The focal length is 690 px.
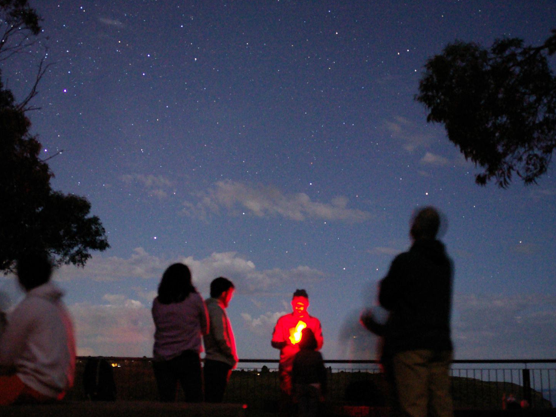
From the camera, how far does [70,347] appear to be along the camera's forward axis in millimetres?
4162

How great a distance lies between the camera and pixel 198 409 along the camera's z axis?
159 inches

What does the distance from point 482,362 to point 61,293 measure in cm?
952

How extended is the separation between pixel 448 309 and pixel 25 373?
2.65 metres

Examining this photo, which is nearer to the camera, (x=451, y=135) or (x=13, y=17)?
(x=451, y=135)

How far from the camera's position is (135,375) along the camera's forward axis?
42.0 feet

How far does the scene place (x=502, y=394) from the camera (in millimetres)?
7747

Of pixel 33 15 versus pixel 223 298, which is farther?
pixel 33 15

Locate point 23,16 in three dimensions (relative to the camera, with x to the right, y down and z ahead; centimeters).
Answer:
(-648, -490, 1746)

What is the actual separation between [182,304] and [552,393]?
8074mm

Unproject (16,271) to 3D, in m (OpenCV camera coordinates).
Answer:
(-1.61, 0.39, 4.24)

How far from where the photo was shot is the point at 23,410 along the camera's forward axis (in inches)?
139

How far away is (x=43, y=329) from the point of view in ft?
12.9

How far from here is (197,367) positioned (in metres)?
5.53

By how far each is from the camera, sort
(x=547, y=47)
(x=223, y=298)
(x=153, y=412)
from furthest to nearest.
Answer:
1. (x=547, y=47)
2. (x=223, y=298)
3. (x=153, y=412)

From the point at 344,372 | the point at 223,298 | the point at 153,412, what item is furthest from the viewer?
the point at 344,372

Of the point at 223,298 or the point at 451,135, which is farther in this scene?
the point at 451,135

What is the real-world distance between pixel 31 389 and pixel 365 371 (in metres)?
6.79

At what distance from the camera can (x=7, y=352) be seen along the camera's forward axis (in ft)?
12.9

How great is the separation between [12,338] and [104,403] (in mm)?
699

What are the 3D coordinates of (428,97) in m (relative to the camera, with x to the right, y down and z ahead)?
(2.42, -1.79, 11.07)

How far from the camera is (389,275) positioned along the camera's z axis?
4.56 meters

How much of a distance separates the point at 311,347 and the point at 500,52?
18.5ft
